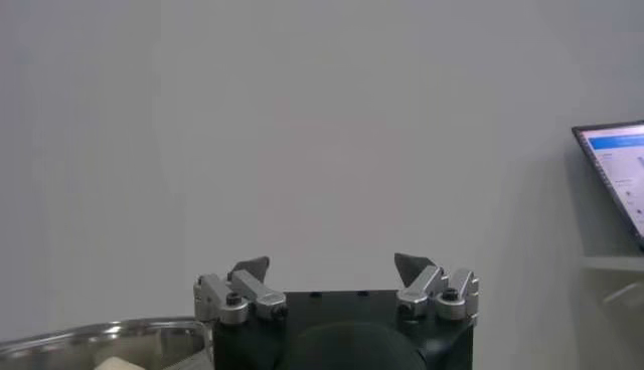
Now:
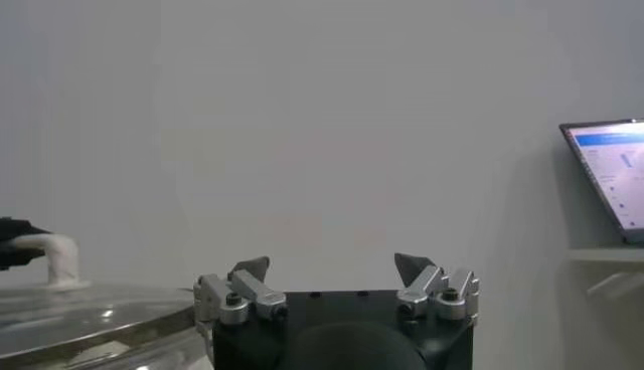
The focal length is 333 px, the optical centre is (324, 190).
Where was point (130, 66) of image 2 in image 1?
[137, 76]
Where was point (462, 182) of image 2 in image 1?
[470, 188]
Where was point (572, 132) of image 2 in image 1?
[585, 135]
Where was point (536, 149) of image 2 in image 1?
[548, 153]
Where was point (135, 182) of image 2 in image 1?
[143, 191]
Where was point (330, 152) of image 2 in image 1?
[335, 159]
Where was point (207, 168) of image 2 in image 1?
[214, 176]
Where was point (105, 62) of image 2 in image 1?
[113, 73]
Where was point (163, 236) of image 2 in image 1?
[171, 244]
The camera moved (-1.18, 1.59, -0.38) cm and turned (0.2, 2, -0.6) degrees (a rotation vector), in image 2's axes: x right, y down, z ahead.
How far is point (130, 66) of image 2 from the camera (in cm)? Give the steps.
Same point in image 1: (137, 76)
Lens distortion: small
Without the rotation = (137, 76) rotated by (-0.2, -2, 0.6) degrees = (123, 73)
Disparity in x = 123 - 130 = -7 px, too small to triangulate
Estimated depth ≈ 68.7 cm
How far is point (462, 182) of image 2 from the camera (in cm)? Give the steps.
Same point in image 1: (470, 188)
Lens distortion: small
Without the rotation = (470, 188) rotated by (-0.2, -2, 0.6) degrees = (456, 191)
Disparity in y = 191 - 182 = 9 px, too small to triangulate
Estimated depth ≈ 66.1 cm
